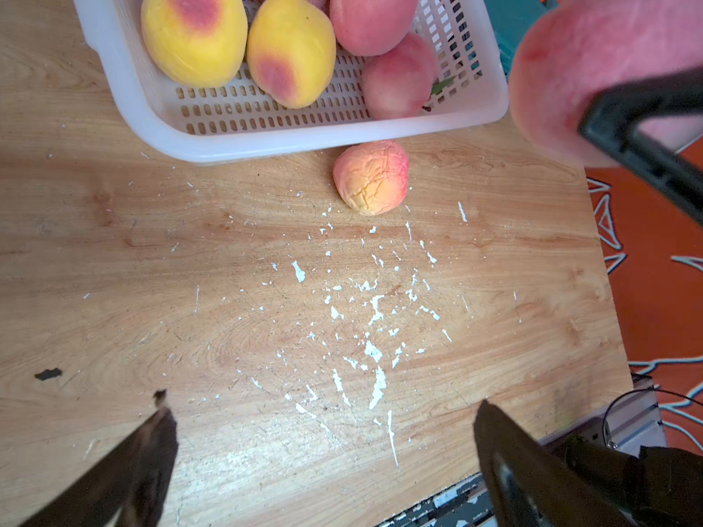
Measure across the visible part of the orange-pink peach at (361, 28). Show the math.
Real size ≈ 6.5 cm
Opposite edges: (334, 28), (409, 28)
Size in the image = 409 - 334 = 75 px
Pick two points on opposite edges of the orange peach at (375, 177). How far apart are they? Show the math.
Real size ≈ 6.7 cm
Opposite edges: (336, 187), (408, 170)
Size in the image = sqrt((408 - 336)^2 + (187 - 170)^2) = 74 px
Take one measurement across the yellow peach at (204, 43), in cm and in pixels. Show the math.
Real size ≈ 7.0 cm
Opposite edges: (145, 43), (245, 43)
Size in the image = 245 - 145 = 100 px
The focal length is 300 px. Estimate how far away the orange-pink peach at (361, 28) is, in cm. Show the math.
Depth = focal length * real size / size in the image = 300 * 6.5 / 75 = 26.0 cm
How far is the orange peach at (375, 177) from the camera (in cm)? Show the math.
Depth = focal length * real size / size in the image = 300 * 6.7 / 74 = 27.2 cm
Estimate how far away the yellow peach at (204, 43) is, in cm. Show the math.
Depth = focal length * real size / size in the image = 300 * 7.0 / 100 = 21.0 cm
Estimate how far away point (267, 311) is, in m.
0.266
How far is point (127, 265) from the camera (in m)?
0.225
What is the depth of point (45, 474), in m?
0.189
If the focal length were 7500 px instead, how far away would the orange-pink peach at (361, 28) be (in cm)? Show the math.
Depth = focal length * real size / size in the image = 7500 * 6.5 / 75 = 650.0 cm
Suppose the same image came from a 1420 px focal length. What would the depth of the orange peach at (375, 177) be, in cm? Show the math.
Depth = focal length * real size / size in the image = 1420 * 6.7 / 74 = 128.6 cm
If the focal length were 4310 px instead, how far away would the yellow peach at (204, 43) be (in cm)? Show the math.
Depth = focal length * real size / size in the image = 4310 * 7.0 / 100 = 301.7 cm
